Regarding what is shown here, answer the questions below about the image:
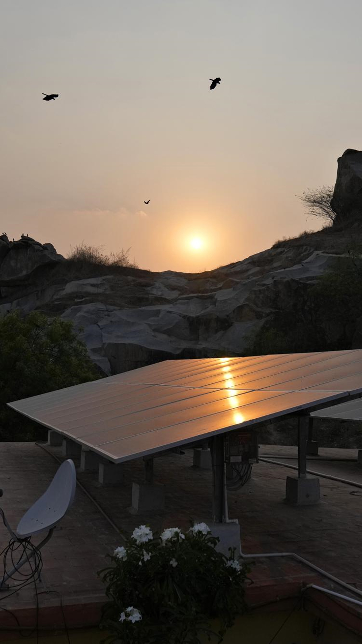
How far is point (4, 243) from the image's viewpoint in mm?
61750

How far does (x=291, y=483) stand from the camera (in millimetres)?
10125

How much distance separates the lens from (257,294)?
39.8 m

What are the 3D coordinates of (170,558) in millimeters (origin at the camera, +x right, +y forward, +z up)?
(-94, 5109, -2111)

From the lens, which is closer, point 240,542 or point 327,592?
point 327,592

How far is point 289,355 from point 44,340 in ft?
55.7

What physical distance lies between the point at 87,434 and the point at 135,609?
3.06m

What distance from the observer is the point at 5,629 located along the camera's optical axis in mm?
5203

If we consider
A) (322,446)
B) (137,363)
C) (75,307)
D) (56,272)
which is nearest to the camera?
(322,446)

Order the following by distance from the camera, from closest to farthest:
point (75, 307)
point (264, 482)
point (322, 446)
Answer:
point (264, 482)
point (322, 446)
point (75, 307)

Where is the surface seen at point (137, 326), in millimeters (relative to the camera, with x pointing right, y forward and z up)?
(-3058, 40062, -293)

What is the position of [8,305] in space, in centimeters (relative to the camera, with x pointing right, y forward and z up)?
(-1790, 5959, 176)

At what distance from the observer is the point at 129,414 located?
8391 mm

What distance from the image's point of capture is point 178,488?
1142 cm

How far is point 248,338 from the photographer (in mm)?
37344

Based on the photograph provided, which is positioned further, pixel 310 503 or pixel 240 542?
pixel 310 503

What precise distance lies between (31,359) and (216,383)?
16646mm

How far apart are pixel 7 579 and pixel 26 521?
62 centimetres

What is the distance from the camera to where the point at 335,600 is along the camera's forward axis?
567 cm

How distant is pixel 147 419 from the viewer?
24.4ft

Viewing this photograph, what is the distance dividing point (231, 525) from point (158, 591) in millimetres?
1827

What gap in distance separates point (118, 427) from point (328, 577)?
3.03m

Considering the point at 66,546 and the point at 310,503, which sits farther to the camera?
the point at 310,503
